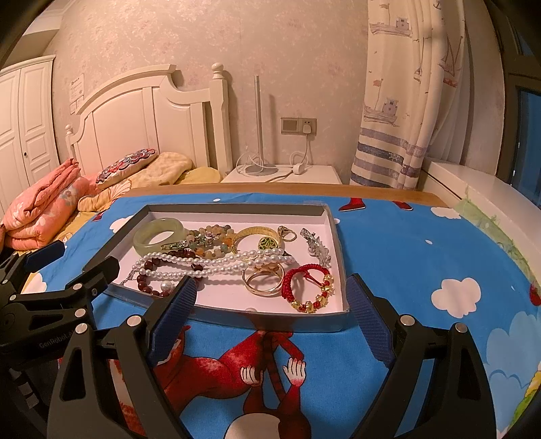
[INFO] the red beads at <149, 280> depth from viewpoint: 204 mm.
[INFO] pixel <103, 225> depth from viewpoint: 310 mm.
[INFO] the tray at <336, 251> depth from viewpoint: 207 mm.
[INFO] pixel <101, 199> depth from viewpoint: 737 mm.
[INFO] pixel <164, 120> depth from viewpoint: 951 mm.
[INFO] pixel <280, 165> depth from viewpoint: 1025 mm.
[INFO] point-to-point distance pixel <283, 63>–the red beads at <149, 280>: 1027 mm.
